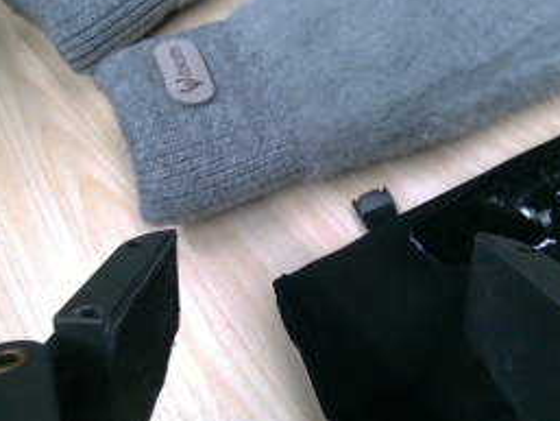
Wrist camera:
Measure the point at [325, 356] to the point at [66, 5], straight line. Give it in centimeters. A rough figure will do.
roughly 19 cm

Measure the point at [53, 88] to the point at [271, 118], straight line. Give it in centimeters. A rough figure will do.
roughly 13 cm

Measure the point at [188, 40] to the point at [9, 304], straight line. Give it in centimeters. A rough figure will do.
roughly 13 cm

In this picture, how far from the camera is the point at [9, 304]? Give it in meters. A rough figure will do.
Around 0.19 m.

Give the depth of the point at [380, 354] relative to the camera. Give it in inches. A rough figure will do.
5 in, roughly.

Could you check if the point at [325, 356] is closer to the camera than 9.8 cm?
nope

